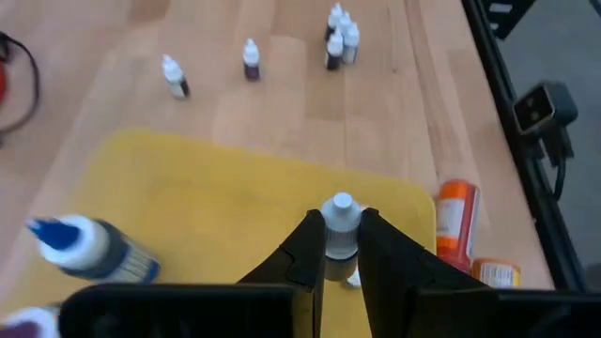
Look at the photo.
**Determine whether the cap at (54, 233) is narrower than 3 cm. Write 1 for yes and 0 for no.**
1

